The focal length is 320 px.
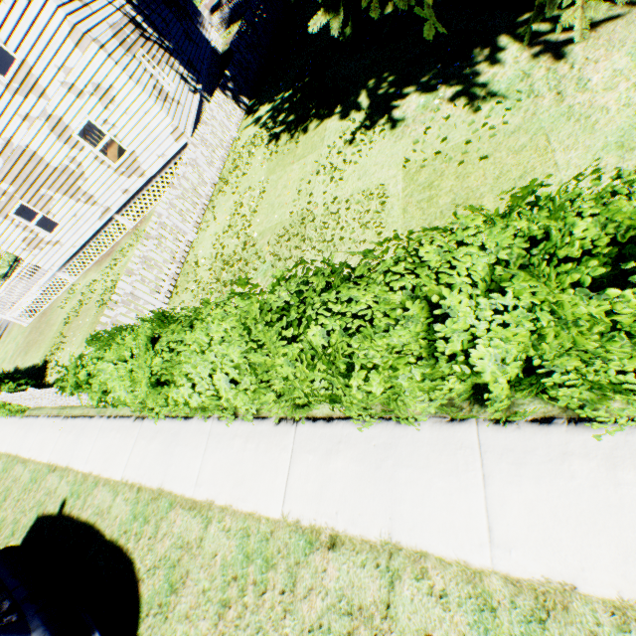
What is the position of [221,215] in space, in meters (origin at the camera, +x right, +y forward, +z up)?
(-2.84, 9.33, 3.02)

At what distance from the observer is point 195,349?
11.2 ft

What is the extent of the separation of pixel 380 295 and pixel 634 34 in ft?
17.6

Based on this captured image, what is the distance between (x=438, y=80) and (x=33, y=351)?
1883 centimetres

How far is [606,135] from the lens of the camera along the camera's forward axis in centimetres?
373

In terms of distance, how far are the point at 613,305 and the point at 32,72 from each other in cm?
1560

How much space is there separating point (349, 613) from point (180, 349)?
3141 mm

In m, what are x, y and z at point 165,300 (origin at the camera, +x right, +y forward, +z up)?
(-4.05, 8.45, 0.46)

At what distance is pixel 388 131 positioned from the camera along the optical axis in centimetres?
636

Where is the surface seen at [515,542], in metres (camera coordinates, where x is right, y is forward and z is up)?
(1.57, 2.53, -1.78)

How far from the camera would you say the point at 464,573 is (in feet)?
8.56

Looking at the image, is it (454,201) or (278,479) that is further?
(454,201)

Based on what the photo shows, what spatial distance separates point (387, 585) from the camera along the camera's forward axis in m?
2.87

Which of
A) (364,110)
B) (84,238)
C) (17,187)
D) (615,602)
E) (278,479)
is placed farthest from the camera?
(84,238)

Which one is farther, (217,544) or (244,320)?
(217,544)

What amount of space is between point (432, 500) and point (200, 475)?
350cm

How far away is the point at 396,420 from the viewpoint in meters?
3.52

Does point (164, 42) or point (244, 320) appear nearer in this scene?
point (244, 320)

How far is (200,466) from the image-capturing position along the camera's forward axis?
16.2 feet

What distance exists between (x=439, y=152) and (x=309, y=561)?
19.5ft

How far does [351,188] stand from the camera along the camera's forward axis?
6.19 meters

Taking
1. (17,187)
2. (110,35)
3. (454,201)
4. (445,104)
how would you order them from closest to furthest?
(454,201), (445,104), (110,35), (17,187)

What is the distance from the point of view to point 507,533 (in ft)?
8.46
